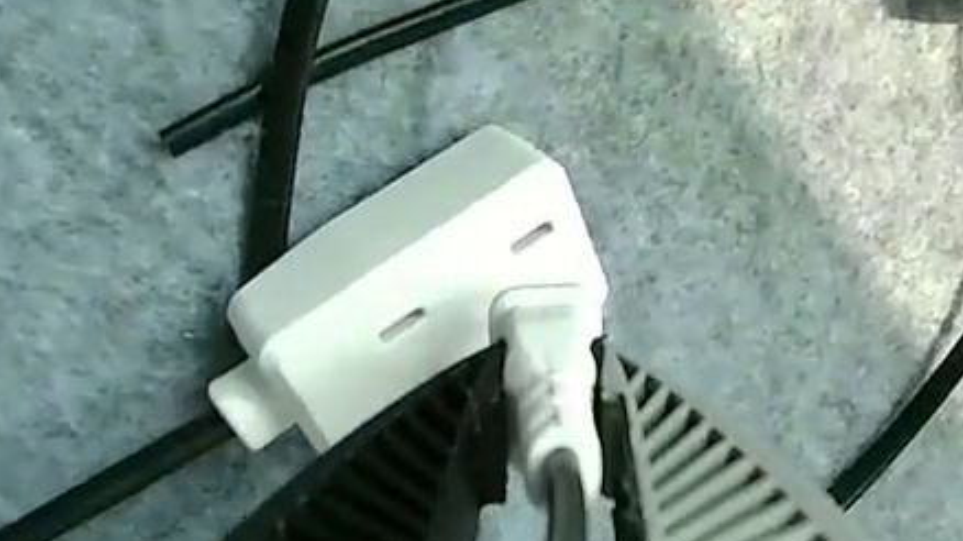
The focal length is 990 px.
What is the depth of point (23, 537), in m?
0.139
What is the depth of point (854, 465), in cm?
21.7
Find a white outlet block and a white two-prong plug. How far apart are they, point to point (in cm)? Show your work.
White outlet block: at (394, 293), depth ≈ 13.8 cm
White two-prong plug: at (544, 348), depth ≈ 12.4 cm
Gap in the image plane ≈ 2.2 cm
Depth gap = 13.8 - 12.4 = 1.4 cm
Distance = √(gap in the image plane² + depth gap²) = √(2.2² + 1.4²) = 2.6 cm
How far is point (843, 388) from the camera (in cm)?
20.9
